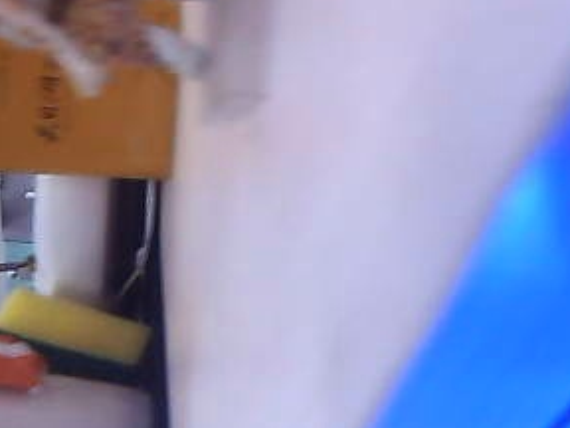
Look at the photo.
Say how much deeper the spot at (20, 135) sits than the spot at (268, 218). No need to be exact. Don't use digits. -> Twenty-five centimetres
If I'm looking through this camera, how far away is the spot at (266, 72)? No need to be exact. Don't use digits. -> Eighteen centimetres
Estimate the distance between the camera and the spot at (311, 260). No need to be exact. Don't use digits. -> Fourteen centimetres
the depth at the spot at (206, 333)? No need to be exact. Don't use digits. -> Twenty-seven centimetres
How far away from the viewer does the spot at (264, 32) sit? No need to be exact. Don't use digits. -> Nineteen centimetres
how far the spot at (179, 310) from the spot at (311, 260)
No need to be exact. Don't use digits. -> Twenty-three centimetres
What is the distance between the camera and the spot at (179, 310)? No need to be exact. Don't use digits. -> Thirty-six centimetres
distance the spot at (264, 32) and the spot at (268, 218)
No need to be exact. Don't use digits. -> Four centimetres
